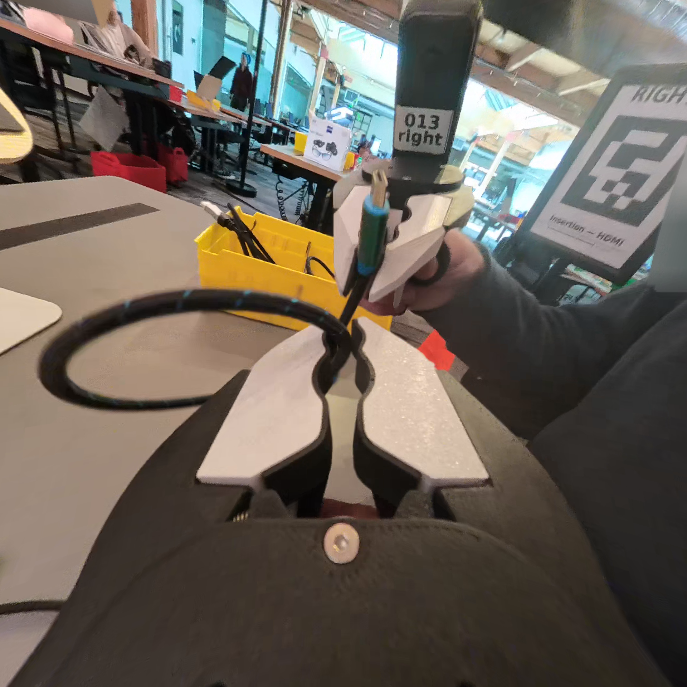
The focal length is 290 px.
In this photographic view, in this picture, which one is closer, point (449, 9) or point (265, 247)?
point (449, 9)

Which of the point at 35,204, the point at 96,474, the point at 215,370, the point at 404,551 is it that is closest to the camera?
the point at 404,551

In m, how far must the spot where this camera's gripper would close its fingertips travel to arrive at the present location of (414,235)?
0.058

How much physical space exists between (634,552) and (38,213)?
850 mm

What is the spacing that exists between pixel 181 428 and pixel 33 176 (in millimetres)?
2871

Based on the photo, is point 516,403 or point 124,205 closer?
point 516,403

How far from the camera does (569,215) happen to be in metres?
0.592

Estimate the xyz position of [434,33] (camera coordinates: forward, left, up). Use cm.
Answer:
(15.9, -5.0, 17.1)

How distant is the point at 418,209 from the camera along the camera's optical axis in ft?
0.557

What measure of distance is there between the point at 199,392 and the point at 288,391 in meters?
0.272

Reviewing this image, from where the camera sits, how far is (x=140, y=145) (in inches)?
103.70

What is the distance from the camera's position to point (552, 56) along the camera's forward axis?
4401 mm

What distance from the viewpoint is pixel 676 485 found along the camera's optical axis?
0.194 m

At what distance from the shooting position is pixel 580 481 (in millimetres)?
235

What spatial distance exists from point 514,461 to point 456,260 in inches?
7.92

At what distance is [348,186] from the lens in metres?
0.194

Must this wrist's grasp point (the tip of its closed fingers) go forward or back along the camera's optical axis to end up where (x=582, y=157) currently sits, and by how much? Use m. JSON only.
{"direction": "forward", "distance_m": 0.426}

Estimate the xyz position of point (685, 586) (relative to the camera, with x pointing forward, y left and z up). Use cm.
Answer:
(16.7, -19.8, -14.1)

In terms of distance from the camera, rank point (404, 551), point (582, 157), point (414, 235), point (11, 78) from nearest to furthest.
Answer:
point (404, 551)
point (414, 235)
point (582, 157)
point (11, 78)

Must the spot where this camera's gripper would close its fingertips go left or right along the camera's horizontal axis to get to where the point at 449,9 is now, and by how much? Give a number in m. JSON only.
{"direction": "right", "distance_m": 0.055}

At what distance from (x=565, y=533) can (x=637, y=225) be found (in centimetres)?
70.2

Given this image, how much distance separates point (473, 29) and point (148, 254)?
533 millimetres

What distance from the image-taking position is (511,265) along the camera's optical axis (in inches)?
100.07

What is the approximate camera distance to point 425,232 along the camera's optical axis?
0.150 meters

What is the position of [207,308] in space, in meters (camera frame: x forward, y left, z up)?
(0.081, 0.038, 0.010)

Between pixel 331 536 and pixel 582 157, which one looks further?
pixel 582 157

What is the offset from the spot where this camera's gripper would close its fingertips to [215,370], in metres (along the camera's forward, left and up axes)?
(0.203, 0.154, -0.043)
